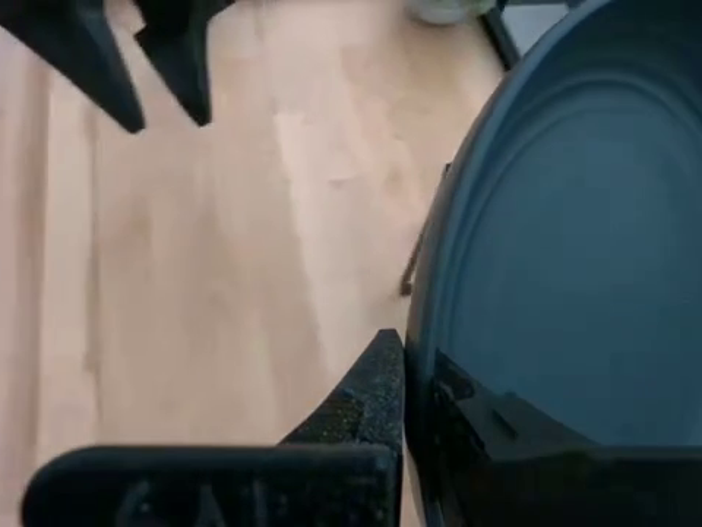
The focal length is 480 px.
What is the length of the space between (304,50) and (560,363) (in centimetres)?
53.7

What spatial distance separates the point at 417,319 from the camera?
0.306 feet

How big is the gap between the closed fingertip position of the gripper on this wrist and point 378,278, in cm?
35.2

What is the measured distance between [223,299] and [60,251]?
0.157m

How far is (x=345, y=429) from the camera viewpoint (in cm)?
6.3

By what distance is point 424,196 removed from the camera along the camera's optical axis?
0.506 metres

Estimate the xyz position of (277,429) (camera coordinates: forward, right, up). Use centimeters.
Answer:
(39.1, -6.1, -13.7)

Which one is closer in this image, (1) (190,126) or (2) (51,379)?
(2) (51,379)

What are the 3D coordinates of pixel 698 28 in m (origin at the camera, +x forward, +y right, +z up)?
(0.148, 0.110, 0.074)

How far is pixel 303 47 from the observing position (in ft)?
1.901

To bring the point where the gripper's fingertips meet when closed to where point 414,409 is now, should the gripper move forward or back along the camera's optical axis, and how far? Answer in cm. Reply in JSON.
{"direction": "back", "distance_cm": 1.9}

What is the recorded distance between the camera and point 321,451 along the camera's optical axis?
0.036 meters

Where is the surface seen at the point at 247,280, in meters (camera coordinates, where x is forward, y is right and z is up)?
(0.444, -0.096, -0.016)

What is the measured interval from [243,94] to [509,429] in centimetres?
54.0

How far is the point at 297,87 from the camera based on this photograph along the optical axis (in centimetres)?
55.1

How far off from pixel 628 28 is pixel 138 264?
0.415 m

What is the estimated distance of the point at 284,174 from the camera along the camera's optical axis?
498 millimetres

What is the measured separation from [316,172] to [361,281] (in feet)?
0.435

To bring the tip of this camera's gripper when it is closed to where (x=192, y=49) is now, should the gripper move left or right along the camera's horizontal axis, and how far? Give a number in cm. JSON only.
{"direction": "left", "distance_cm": 10.5}

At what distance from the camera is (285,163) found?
0.505 metres

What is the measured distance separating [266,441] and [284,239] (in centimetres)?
18.7

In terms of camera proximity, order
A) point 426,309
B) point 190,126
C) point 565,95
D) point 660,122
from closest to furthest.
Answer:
point 426,309 < point 565,95 < point 660,122 < point 190,126

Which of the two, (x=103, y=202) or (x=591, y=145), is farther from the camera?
(x=103, y=202)

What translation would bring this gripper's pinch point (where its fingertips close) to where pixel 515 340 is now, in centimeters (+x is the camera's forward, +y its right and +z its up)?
(2.5, 3.5, -0.2)

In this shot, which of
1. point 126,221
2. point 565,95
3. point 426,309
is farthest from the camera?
point 126,221

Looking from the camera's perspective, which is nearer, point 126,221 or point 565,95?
point 565,95

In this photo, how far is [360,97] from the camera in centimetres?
55.6
